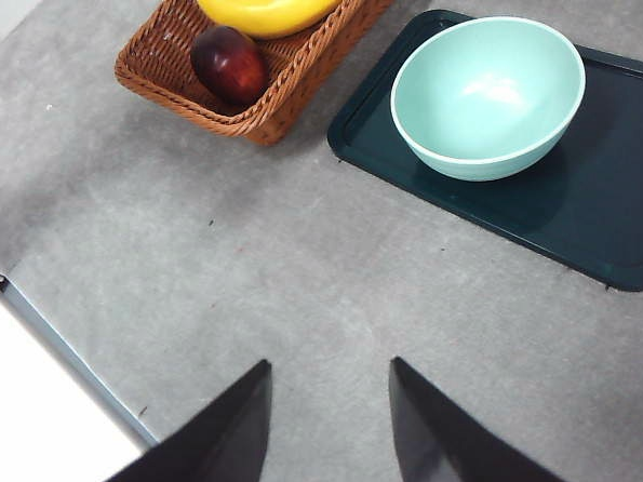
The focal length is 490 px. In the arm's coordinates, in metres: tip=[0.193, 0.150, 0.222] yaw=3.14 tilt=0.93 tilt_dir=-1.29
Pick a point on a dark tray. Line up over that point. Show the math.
Dark tray: pixel (587, 208)
Spot straight below the gripper: (444, 464)
Gap right in the image ~ 0.110 m
Gap up in the image ~ 0.152 m
Image right, in the arm's axes = (cos(yaw), sin(yaw)) = (cos(3.14), sin(3.14)) = (-1.000, 0.002)
Image up, in the arm's axes = (-sin(yaw), cos(yaw)) = (-0.002, -1.000)
Move = gap right * image right + gap up * image up = 0.110 * (-1.000, 0.002) + 0.152 * (-0.002, -1.000) = (-0.110, -0.152) m
New position = tip + move = (0.193, 0.150) + (-0.110, -0.152) = (0.083, -0.002) m
Length of the move = sqrt((-0.110)**2 + (-0.152)**2) = 0.188 m
Lined up before the move (within 0.02 m)? 0.188 >= 0.02, so no
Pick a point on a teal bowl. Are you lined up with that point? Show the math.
Teal bowl: pixel (486, 96)
Spot straight below the gripper: (444, 464)
Gap right in the image ~ 0.063 m
Gap up in the image ~ 0.253 m
Image right, in the arm's axes = (cos(yaw), sin(yaw)) = (cos(3.14), sin(3.14)) = (-1.000, 0.002)
Image up, in the arm's axes = (-sin(yaw), cos(yaw)) = (-0.002, -1.000)
Move = gap right * image right + gap up * image up = 0.063 * (-1.000, 0.002) + 0.253 * (-0.002, -1.000) = (-0.064, -0.253) m
New position = tip + move = (0.193, 0.150) + (-0.064, -0.253) = (0.129, -0.103) m
Length of the move = sqrt((-0.064)**2 + (-0.253)**2) = 0.261 m
Lined up (within 0.02 m)? 0.261 >= 0.02, so no
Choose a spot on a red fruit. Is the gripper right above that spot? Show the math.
Red fruit: pixel (227, 59)
Spot straight below the gripper: (444, 464)
Gap right in the image ~ -0.133 m
Gap up in the image ~ 0.306 m
Image right, in the arm's axes = (cos(yaw), sin(yaw)) = (cos(3.14), sin(3.14)) = (-1.000, 0.002)
Image up, in the arm's axes = (-sin(yaw), cos(yaw)) = (-0.002, -1.000)
Move = gap right * image right + gap up * image up = -0.133 * (-1.000, 0.002) + 0.306 * (-0.002, -1.000) = (0.132, -0.306) m
New position = tip + move = (0.193, 0.150) + (0.132, -0.306) = (0.325, -0.156) m
Length of the move = sqrt(0.132**2 + (-0.306)**2) = 0.333 m
Lined up (within 0.02 m)? 0.333 >= 0.02, so no
